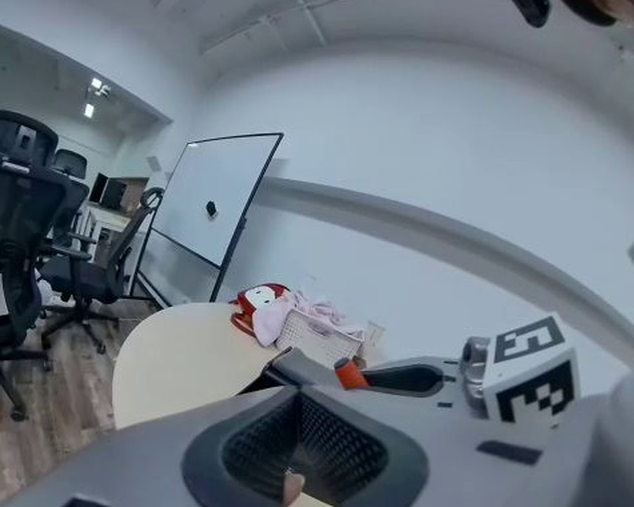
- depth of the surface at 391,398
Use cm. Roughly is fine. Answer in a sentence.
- Seen from the camera, the surface at 391,398 lies at a depth of 14 cm.
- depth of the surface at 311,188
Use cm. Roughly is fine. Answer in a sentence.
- Seen from the camera, the surface at 311,188 lies at a depth of 121 cm.
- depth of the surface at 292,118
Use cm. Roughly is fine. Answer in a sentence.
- Seen from the camera, the surface at 292,118 lies at a depth of 136 cm.
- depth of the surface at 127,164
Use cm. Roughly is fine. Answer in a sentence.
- Seen from the camera, the surface at 127,164 lies at a depth of 252 cm.
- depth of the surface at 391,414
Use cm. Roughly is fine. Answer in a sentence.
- Seen from the camera, the surface at 391,414 lies at a depth of 7 cm.
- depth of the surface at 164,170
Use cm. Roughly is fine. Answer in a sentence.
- Seen from the camera, the surface at 164,170 lies at a depth of 204 cm.
